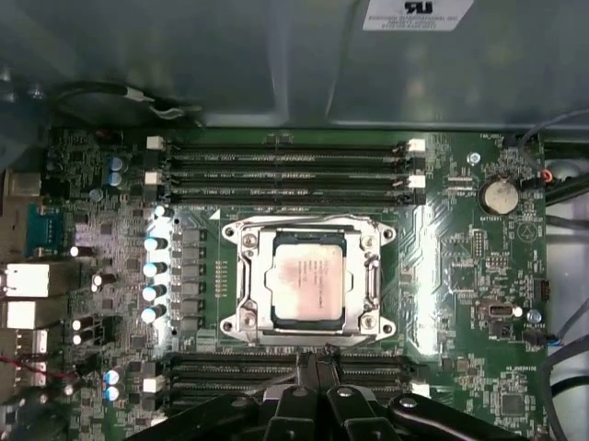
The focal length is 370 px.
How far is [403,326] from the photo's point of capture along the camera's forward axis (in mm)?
217

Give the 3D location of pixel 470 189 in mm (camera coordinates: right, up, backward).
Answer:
(108, 22, -221)

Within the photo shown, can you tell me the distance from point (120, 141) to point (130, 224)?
5.2 centimetres

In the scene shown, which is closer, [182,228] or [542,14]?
[542,14]

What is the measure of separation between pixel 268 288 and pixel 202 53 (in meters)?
0.128

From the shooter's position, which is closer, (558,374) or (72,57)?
(72,57)

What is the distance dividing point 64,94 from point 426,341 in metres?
0.230

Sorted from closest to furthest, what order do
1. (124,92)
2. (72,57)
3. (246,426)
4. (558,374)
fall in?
(246,426) < (72,57) < (124,92) < (558,374)

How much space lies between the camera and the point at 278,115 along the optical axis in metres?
0.205

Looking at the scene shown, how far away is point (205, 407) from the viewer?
9.8 centimetres

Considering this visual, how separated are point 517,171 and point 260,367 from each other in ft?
0.643

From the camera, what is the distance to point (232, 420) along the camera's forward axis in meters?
0.094

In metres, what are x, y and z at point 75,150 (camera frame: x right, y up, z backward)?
(-0.134, 0.047, -0.223)

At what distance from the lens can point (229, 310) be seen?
0.715 ft

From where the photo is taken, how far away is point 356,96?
0.179 meters

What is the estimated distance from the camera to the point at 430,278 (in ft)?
0.717

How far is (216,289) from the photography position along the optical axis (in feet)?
0.717

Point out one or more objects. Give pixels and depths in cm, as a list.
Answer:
- green motherboard [465,277]: 21.9 cm
- cpu [308,278]: 21.1 cm
- metal-framed socket [240,277]: 21.4 cm
